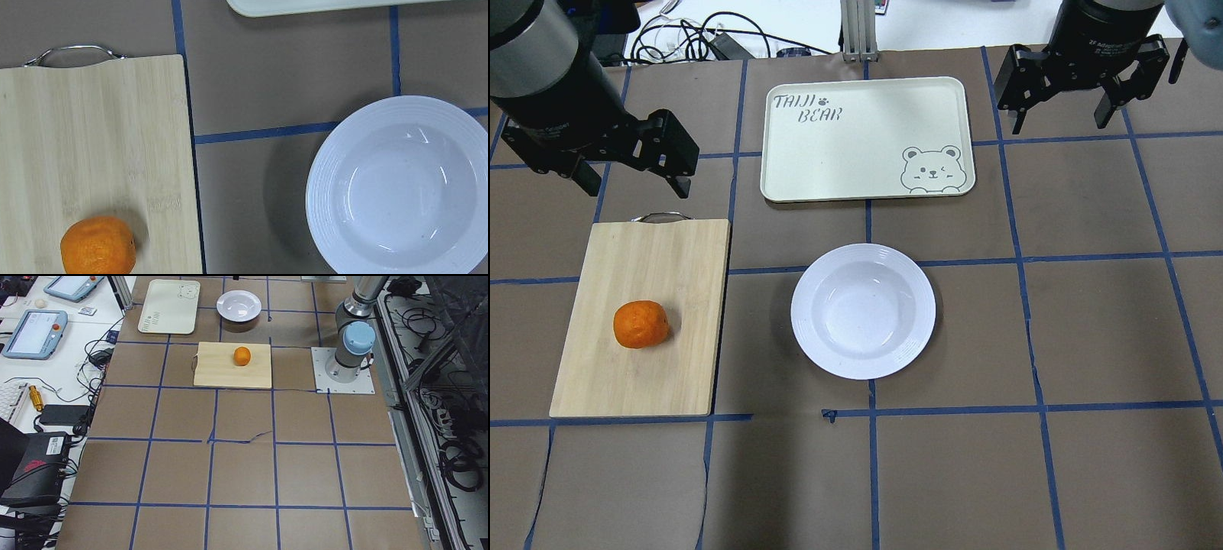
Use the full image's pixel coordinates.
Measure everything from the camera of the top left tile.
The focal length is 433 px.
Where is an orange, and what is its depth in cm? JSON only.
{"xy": [98, 251], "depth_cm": 43.3}
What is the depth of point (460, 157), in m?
0.48
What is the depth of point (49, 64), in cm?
48.2
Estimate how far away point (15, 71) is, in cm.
47.5
